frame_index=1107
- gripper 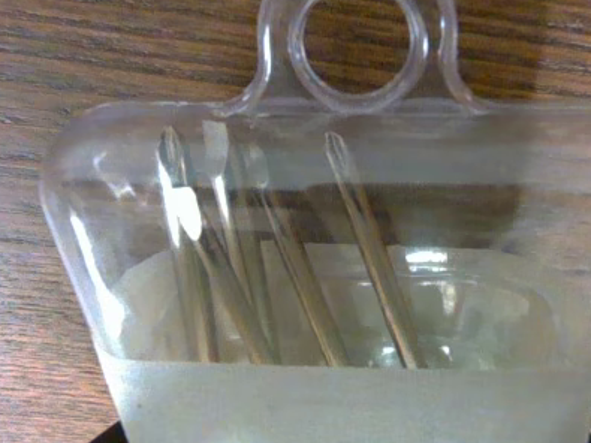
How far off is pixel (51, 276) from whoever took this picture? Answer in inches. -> 3.7 inches
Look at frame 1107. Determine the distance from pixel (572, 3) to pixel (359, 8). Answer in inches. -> 1.2 inches
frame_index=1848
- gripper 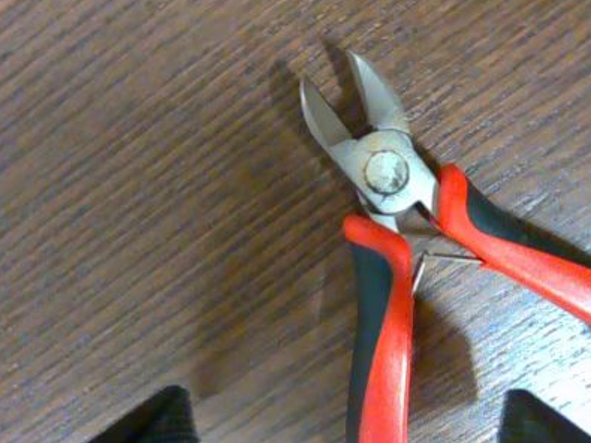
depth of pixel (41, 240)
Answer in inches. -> 4.1 inches
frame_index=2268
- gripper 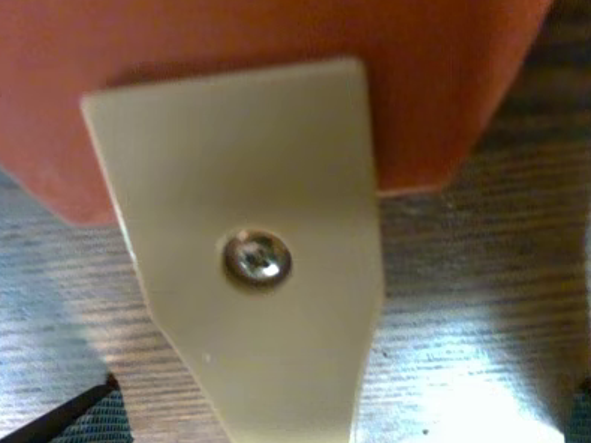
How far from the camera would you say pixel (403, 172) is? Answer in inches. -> 2.4 inches
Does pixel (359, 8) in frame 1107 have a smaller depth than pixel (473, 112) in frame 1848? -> yes
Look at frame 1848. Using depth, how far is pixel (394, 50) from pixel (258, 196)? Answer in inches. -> 1.6 inches
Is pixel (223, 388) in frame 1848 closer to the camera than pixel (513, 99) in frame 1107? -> no
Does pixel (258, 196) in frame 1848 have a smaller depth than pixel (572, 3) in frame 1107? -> no
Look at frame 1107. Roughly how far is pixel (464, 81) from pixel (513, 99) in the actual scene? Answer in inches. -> 0.3 inches
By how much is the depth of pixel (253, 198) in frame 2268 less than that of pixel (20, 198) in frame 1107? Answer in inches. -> 1.0 inches
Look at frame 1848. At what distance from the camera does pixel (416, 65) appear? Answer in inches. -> 3.7 inches
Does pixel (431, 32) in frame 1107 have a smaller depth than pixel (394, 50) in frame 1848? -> yes
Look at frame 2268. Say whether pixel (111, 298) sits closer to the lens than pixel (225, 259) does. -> no
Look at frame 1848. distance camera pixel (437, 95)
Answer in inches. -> 3.7 inches
